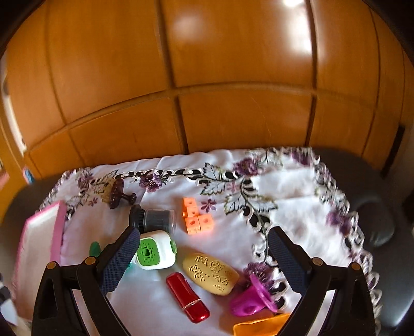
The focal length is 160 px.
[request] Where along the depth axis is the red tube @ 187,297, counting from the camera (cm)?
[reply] Estimated at 14.9 centimetres.
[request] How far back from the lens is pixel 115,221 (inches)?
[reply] I'd say 10.3 inches.
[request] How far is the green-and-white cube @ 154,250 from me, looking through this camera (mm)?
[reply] Depth: 177 millimetres.
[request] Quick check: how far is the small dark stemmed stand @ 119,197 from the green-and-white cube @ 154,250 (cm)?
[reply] It comes to 14.5 centimetres.
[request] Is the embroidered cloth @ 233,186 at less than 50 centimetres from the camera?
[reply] Yes.
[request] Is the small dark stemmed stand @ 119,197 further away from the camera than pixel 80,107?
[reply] No.
